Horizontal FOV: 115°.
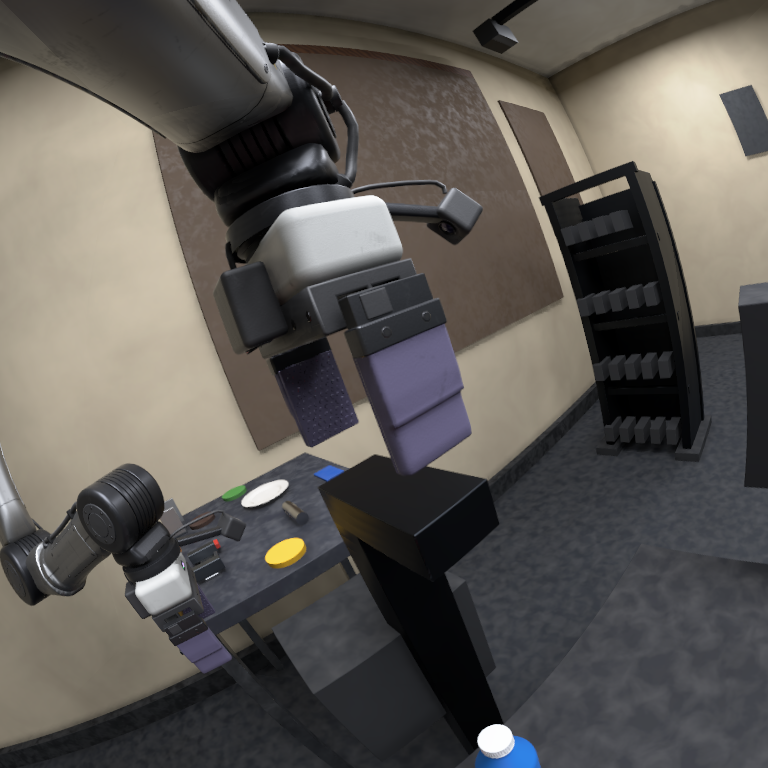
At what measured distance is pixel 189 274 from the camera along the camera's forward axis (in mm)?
1256

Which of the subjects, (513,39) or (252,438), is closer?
(252,438)

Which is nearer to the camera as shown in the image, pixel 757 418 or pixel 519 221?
pixel 757 418

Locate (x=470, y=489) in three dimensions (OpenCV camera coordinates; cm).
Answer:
(8.4, 10.3, 35.6)

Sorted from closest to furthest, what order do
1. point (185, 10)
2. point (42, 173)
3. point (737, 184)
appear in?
point (185, 10), point (42, 173), point (737, 184)

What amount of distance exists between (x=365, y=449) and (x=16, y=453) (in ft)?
4.67

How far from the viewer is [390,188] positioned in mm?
1732

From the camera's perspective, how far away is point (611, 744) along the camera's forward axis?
283 mm

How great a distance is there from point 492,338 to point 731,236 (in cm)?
280.4

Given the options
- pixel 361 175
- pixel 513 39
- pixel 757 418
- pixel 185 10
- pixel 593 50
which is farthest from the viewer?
pixel 593 50

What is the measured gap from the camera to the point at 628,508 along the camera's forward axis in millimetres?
1440

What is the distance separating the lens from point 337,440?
61.70 inches

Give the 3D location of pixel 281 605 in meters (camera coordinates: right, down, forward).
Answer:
(-0.433, 0.936, 1.389)

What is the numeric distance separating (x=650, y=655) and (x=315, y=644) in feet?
1.83

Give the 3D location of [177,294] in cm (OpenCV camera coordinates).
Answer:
(-75.6, -32.8, 123.4)

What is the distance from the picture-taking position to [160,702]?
99.4 centimetres

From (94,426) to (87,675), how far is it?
1075mm

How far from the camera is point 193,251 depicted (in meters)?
1.25

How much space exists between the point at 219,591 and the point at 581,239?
6.428ft

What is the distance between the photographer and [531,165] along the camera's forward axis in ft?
8.04

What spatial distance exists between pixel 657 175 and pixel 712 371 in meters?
1.97

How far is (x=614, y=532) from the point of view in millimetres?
1349

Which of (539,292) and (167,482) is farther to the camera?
(539,292)
